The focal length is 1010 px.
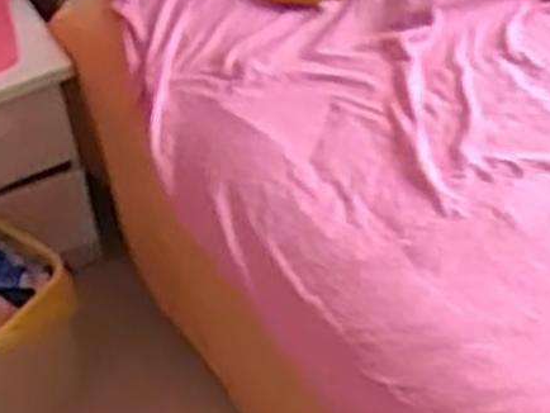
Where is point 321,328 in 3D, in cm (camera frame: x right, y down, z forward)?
(5.4, 14.2, 117.8)

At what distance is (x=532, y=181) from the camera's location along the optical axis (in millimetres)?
1283

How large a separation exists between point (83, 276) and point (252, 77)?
1.789ft

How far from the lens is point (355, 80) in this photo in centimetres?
145.0

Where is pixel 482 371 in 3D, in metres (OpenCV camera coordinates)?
(0.216, 0.173, 1.066)

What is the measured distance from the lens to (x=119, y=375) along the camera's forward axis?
1.756 m

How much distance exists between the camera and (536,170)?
4.264ft

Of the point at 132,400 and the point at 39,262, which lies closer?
the point at 39,262

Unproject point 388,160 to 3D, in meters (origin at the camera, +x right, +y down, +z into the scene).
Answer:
(0.147, -0.060, 1.322)

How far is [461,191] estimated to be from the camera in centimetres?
126.3

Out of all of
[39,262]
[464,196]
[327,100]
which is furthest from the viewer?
[39,262]

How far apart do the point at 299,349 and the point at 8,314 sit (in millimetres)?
544

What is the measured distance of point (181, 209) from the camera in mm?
1377

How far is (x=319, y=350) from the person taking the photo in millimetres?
1174

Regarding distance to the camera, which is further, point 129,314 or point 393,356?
point 129,314

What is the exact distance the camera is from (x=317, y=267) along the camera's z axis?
1.216m

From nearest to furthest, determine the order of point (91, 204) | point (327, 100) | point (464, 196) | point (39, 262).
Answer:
point (464, 196) → point (327, 100) → point (39, 262) → point (91, 204)

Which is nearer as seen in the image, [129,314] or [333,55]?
[333,55]

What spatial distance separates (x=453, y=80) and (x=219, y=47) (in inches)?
13.70

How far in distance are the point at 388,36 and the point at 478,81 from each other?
0.149m

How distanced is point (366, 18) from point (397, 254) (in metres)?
0.515

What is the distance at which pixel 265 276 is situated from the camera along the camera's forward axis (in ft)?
4.111

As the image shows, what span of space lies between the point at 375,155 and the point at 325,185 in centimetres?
8.8
